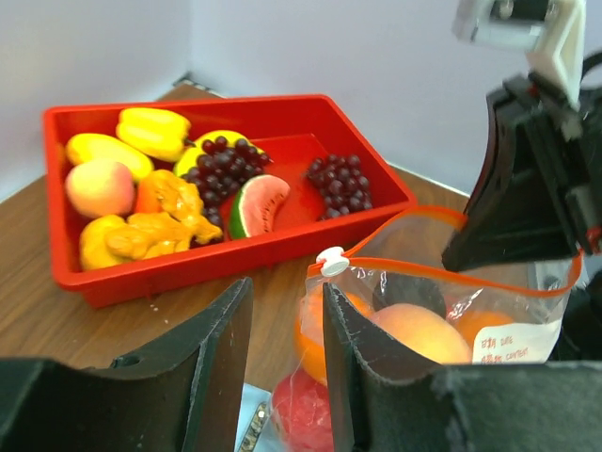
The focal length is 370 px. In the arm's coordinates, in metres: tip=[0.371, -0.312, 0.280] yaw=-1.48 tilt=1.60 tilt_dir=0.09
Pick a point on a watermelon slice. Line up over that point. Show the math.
Watermelon slice: pixel (260, 198)
Going straight down, the gripper lands at: (248, 448)
Offset right in the image ≈ -0.014 m (as if seen from straight overhead; perspective puts the point's pixel right of the landing spot)
Offset up in the image ≈ 0.296 m
Image right, in the arm's axes = (cos(yaw), sin(yaw)) = (cos(-1.48), sin(-1.48)) = (0.091, -0.996)
Image up, in the arm's axes = (-sin(yaw), cos(yaw)) = (0.996, 0.091)
Move = offset right × image right + offset up × image up = -0.014 × (0.091, -0.996) + 0.296 × (0.996, 0.091) = (0.294, 0.041) m
Target = tip + move = (0.371, -0.312) + (0.294, 0.041) = (0.665, -0.271) m
Distance to move = √(0.294² + 0.041²) = 0.297 m
Already lined up (within 0.02 m)? 0.297 ≥ 0.02, so no
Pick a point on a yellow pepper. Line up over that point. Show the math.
Yellow pepper: pixel (153, 131)
Going straight down, the gripper lands at: (248, 448)
Offset right in the image ≈ -0.164 m
Offset up in the image ≈ 0.348 m
Image right, in the arm's axes = (cos(yaw), sin(yaw)) = (cos(-1.48), sin(-1.48)) = (0.091, -0.996)
Image up, in the arm's axes = (-sin(yaw), cos(yaw)) = (0.996, 0.091)
Move = offset right × image right + offset up × image up = -0.164 × (0.091, -0.996) + 0.348 × (0.996, 0.091) = (0.332, 0.195) m
Target = tip + move = (0.371, -0.312) + (0.332, 0.195) = (0.703, -0.117) m
Distance to move = √(0.332² + 0.195²) = 0.385 m
Already lined up (within 0.02 m)? 0.385 ≥ 0.02, so no
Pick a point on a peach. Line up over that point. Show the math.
Peach: pixel (99, 185)
Going straight down, the gripper lands at: (248, 448)
Offset right in the image ≈ -0.194 m
Offset up in the image ≈ 0.234 m
Image right, in the arm's axes = (cos(yaw), sin(yaw)) = (cos(-1.48), sin(-1.48)) = (0.091, -0.996)
Image up, in the arm's axes = (-sin(yaw), cos(yaw)) = (0.996, 0.091)
Move = offset right × image right + offset up × image up = -0.194 × (0.091, -0.996) + 0.234 × (0.996, 0.091) = (0.215, 0.215) m
Target = tip + move = (0.371, -0.312) + (0.215, 0.215) = (0.586, -0.097) m
Distance to move = √(0.215² + 0.215²) = 0.304 m
Already lined up (within 0.02 m)? 0.304 ≥ 0.02, so no
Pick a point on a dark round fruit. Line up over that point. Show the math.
Dark round fruit: pixel (335, 187)
Going straight down, the gripper lands at: (248, 448)
Offset right in the image ≈ 0.090 m
Offset up in the image ≈ 0.321 m
Image right, in the arm's axes = (cos(yaw), sin(yaw)) = (cos(-1.48), sin(-1.48)) = (0.091, -0.996)
Image up, in the arm's axes = (-sin(yaw), cos(yaw)) = (0.996, 0.091)
Move = offset right × image right + offset up × image up = 0.090 × (0.091, -0.996) + 0.321 × (0.996, 0.091) = (0.328, -0.060) m
Target = tip + move = (0.371, -0.312) + (0.328, -0.060) = (0.699, -0.372) m
Distance to move = √(0.328² + (-0.060)²) = 0.333 m
Already lined up (within 0.02 m)? 0.333 ≥ 0.02, so no
